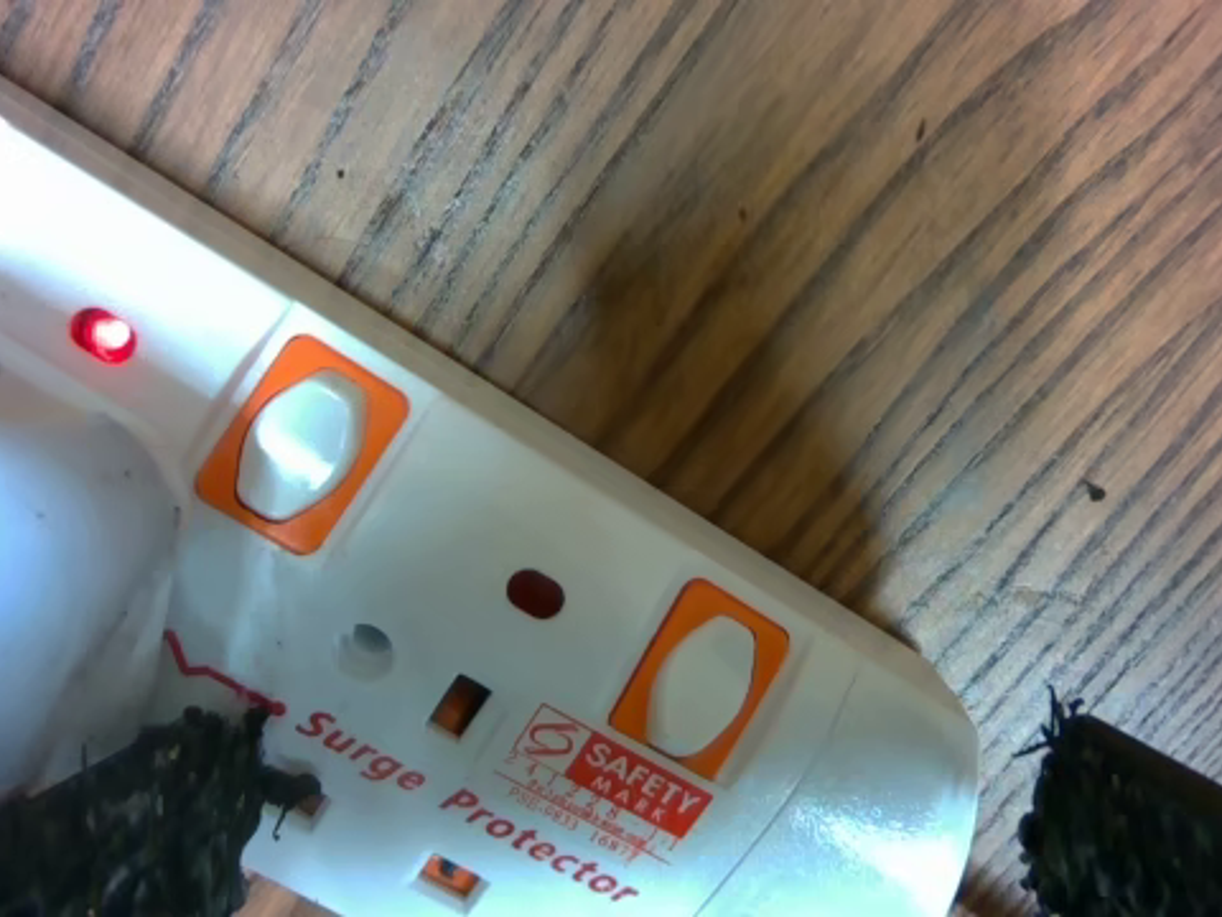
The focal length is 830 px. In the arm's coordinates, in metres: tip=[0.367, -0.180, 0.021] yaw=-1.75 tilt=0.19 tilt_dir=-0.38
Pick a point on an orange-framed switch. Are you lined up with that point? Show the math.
Orange-framed switch: pixel (711, 610)
Spot straight below the gripper: (646, 725)
Offset right in the picture ~ 0.008 m
Offset up in the picture ~ 0.014 m
Picture right, in the arm's axes = (cos(yaw), sin(yaw)) = (cos(-1.75), sin(-1.75)) = (-0.178, -0.984)
Picture up, in the arm's axes = (-sin(yaw), cos(yaw)) = (0.984, -0.178)
Move = offset right * picture right + offset up * picture up = 0.008 * (-0.178, -0.984) + 0.014 * (0.984, -0.178) = (0.012, -0.010) m
Target = tip + move = (0.367, -0.180) + (0.012, -0.010) = (0.379, -0.190) m
Distance to move = sqrt(0.012**2 + (-0.010)**2) = 0.016 m
Lined up (within 0.02 m)? 0.016 < 0.02, so yes
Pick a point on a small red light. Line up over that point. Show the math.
Small red light: pixel (105, 334)
Spot straight below the gripper: (646, 725)
Offset right in the picture ~ -0.060 m
Offset up in the picture ~ 0.048 m
Picture right, in the arm's axes = (cos(yaw), sin(yaw)) = (cos(-1.75), sin(-1.75)) = (-0.178, -0.984)
Picture up, in the arm's axes = (-sin(yaw), cos(yaw)) = (0.984, -0.178)
Move = offset right * picture right + offset up * picture up = -0.060 * (-0.178, -0.984) + 0.048 * (0.984, -0.178) = (0.058, 0.050) m
Target = tip + move = (0.367, -0.180) + (0.058, 0.050) = (0.425, -0.130) m
Distance to move = sqrt(0.058**2 + 0.050**2) = 0.077 m
Lined up to begin with (within 0.02 m)? 0.077 >= 0.02, so no
